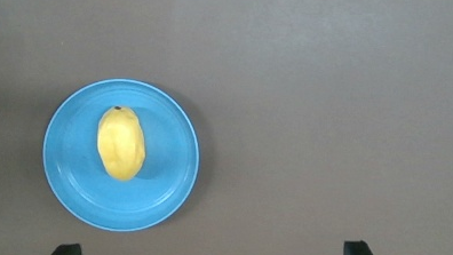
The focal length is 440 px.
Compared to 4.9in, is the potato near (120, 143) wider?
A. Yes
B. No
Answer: B.
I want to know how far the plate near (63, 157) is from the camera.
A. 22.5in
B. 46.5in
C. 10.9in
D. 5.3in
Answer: A.
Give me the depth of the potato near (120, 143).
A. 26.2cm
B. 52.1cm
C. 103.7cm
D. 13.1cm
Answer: B.
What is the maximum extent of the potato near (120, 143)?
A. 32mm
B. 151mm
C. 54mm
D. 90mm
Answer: D.
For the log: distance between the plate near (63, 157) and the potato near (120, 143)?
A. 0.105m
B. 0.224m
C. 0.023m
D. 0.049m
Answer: A.
